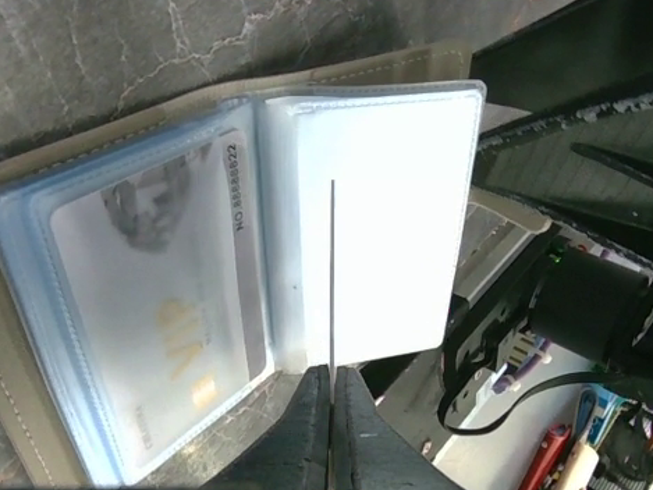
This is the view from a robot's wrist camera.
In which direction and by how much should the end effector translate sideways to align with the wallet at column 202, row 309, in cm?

Should be 4 centimetres to the left.

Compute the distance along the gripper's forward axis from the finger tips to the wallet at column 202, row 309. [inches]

That'd be 1 inch.

